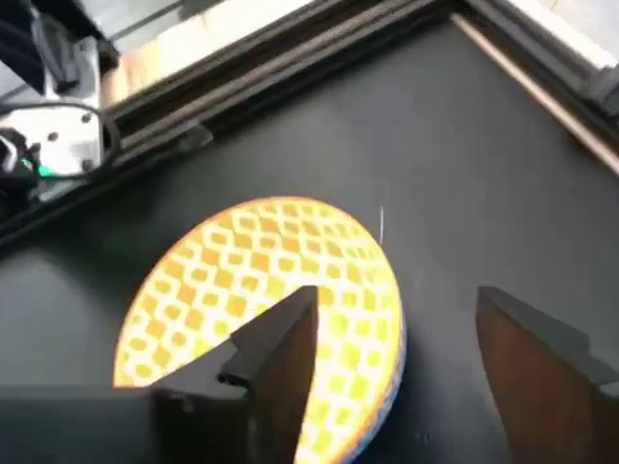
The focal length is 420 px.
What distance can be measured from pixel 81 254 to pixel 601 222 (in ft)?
1.14

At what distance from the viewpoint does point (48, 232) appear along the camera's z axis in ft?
1.19

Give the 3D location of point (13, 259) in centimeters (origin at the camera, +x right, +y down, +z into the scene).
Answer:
(-23.6, 2.2, 35.9)

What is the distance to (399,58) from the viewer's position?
1.073ft

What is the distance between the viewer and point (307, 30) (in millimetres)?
373

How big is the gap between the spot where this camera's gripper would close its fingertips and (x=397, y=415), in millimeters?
104

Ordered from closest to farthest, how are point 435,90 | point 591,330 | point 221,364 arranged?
1. point 221,364
2. point 591,330
3. point 435,90

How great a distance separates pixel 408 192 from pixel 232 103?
17.2 cm

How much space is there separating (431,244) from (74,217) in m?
0.29

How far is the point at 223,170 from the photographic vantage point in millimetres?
331

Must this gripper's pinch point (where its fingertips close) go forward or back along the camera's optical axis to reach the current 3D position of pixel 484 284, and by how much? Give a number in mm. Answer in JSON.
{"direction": "forward", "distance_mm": 96}

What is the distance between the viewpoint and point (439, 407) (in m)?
0.18

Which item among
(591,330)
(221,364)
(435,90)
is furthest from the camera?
(435,90)

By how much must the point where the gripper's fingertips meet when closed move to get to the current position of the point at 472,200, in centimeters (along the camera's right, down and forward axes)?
(7.2, -3.7, 12.5)

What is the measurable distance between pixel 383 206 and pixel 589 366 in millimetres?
198

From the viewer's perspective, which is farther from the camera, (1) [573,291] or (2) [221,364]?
(1) [573,291]

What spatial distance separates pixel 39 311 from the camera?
1.034 feet

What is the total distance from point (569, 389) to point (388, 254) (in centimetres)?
17.4

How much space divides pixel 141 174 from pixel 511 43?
307 mm

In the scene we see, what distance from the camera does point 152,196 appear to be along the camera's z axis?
34.6 cm

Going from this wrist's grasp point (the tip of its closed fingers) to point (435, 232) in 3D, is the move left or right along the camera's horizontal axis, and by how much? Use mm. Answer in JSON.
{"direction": "right", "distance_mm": 49}

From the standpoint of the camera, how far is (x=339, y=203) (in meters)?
0.27

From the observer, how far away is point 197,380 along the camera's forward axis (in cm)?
6.2

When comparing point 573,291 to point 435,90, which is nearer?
point 573,291

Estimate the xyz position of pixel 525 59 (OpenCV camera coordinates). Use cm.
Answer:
(14.9, -11.9, 27.5)

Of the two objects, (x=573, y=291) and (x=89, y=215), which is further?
(x=89, y=215)

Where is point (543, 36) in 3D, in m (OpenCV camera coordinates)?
(0.159, -0.133, 0.269)
